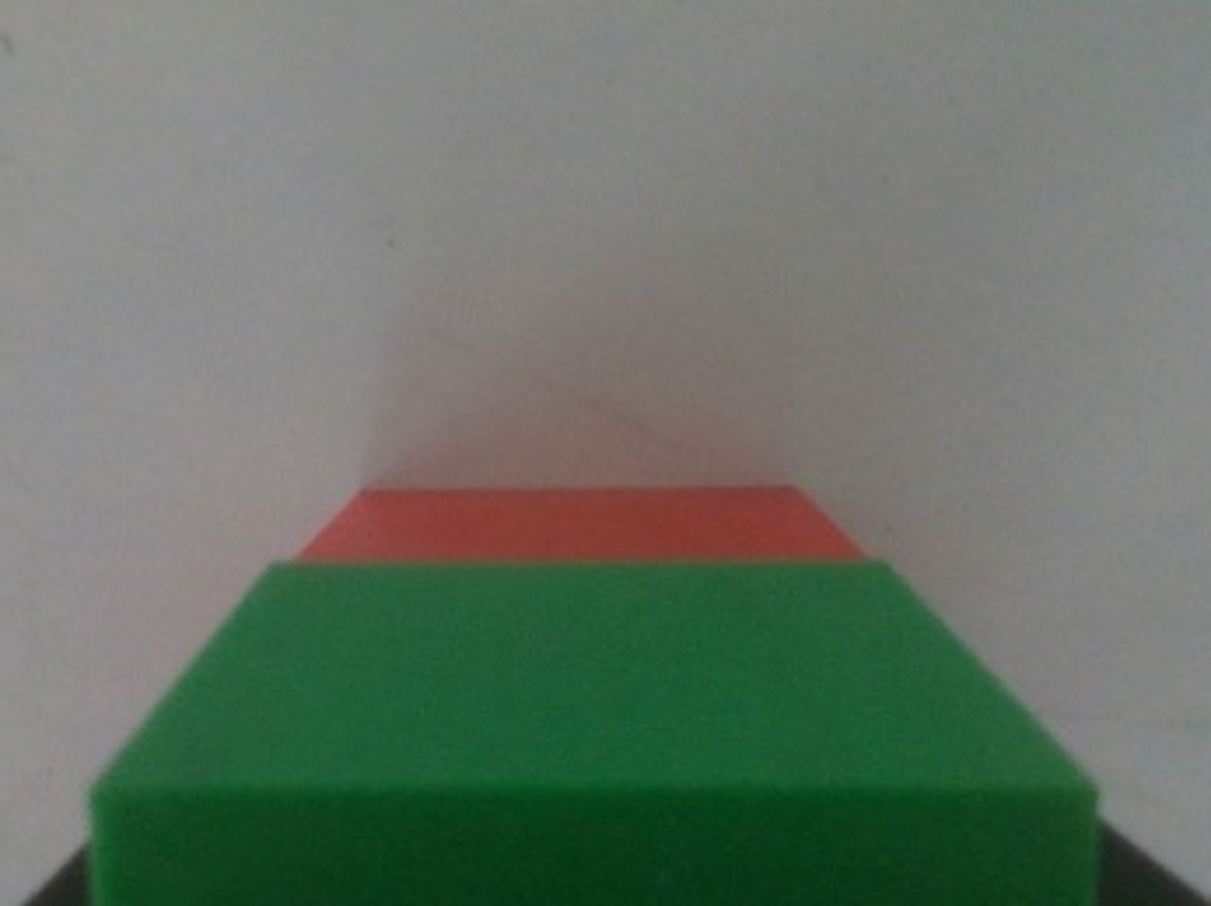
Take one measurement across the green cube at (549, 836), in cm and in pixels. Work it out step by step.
Physical span ≈ 5.3 cm
Edges: (96, 836), (1093, 836)
Apparent span = 1093 - 96 = 997 px
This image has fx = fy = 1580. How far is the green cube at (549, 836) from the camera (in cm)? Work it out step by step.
Distance from the camera = focal length * physical span / apparent span = 1580 * 5.3 / 997 = 8.4 cm
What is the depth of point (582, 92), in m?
0.171
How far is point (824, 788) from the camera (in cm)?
8.5
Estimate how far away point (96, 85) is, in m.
0.173
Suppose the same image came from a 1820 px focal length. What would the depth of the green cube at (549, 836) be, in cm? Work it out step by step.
Distance from the camera = focal length * physical span / apparent span = 1820 * 5.3 / 997 = 9.7 cm
